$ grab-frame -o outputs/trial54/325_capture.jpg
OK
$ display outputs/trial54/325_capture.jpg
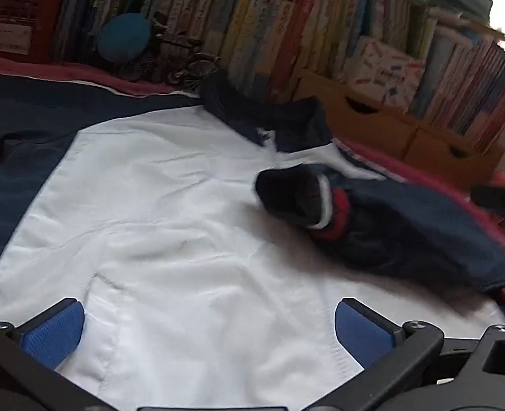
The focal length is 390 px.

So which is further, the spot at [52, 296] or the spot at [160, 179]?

spot at [160, 179]

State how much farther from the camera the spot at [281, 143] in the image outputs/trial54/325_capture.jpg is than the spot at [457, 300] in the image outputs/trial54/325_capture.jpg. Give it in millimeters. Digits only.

152

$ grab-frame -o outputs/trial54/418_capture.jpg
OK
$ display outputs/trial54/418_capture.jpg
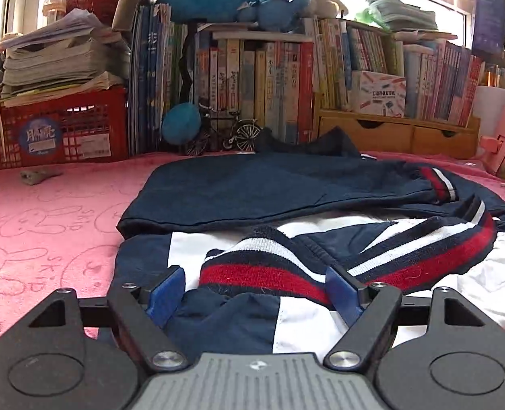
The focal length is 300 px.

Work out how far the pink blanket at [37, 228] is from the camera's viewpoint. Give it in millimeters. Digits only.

268

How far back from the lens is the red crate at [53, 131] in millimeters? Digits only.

459

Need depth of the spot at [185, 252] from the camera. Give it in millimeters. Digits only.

228

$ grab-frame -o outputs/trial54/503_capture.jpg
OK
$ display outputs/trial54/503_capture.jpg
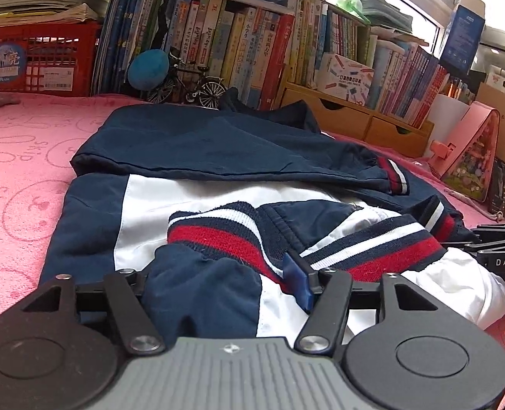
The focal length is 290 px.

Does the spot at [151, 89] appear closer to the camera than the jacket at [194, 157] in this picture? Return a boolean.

false

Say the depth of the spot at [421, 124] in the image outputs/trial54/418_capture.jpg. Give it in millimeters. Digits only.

598

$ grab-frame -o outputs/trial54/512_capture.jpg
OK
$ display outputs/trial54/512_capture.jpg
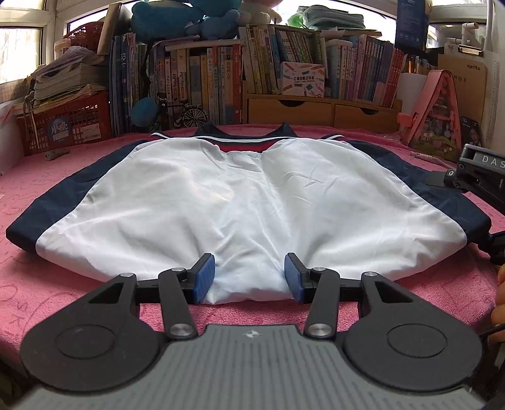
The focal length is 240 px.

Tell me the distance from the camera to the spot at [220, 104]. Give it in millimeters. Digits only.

587

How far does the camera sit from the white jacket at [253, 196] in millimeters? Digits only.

227

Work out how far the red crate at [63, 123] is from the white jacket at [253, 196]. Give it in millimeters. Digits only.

625

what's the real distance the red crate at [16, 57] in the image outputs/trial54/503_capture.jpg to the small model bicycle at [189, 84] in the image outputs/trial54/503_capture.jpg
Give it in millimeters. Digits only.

338

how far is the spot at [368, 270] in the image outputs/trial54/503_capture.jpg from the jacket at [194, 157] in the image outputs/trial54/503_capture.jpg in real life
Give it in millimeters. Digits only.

172

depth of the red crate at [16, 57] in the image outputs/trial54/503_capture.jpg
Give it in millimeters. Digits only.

320

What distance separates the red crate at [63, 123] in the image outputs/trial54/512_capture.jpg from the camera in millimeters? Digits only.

474

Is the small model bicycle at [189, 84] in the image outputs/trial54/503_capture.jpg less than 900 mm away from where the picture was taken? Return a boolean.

true

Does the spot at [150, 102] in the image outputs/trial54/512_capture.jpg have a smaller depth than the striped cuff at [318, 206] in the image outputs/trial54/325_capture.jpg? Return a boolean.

false

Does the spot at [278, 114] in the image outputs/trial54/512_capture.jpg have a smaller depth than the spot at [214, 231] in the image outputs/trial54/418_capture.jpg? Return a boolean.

false

